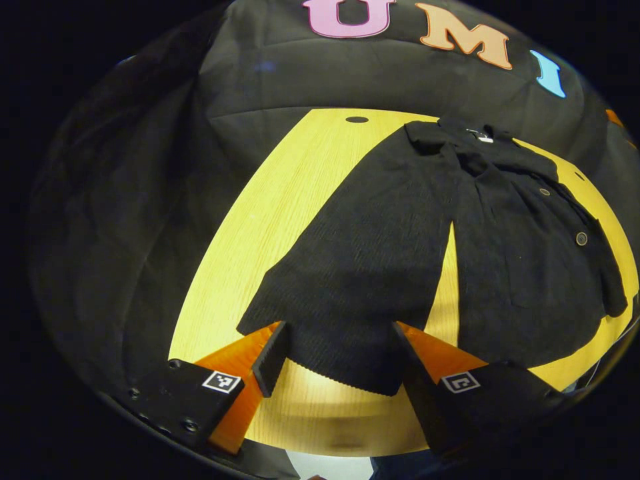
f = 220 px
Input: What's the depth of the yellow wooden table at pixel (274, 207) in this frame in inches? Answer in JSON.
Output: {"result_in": 8.7}
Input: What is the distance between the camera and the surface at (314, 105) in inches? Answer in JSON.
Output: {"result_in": 22.8}
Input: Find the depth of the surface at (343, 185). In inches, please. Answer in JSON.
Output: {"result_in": 9.0}
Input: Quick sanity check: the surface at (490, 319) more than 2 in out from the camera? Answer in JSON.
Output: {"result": true}
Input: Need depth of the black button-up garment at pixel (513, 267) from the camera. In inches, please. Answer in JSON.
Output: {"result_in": 5.5}
